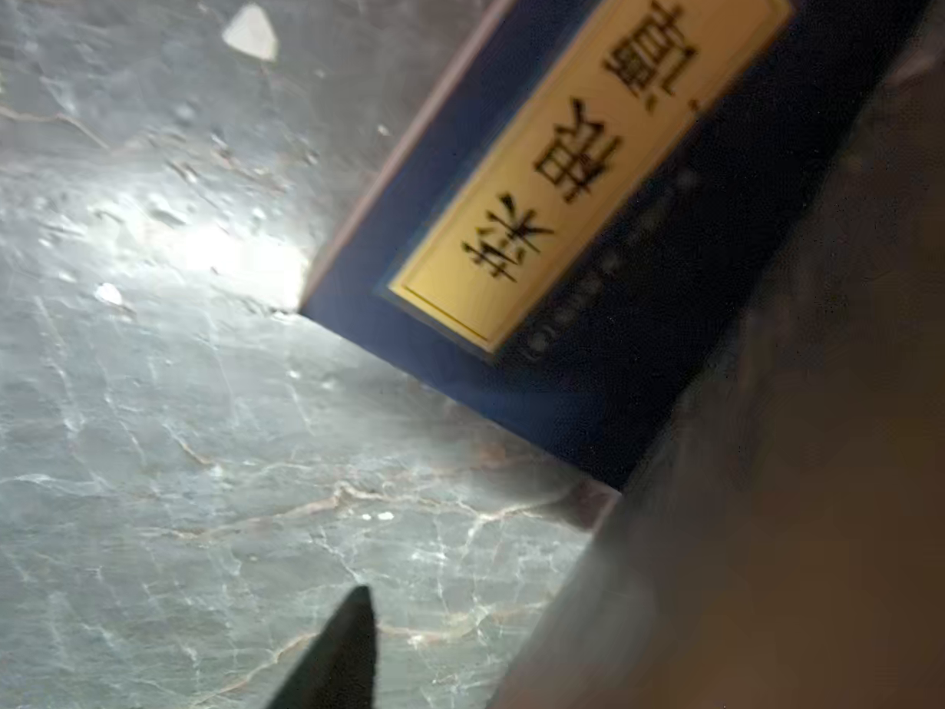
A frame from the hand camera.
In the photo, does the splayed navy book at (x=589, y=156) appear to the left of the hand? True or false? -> False.
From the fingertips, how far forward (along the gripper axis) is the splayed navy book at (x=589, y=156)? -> Roughly 1.8 in.
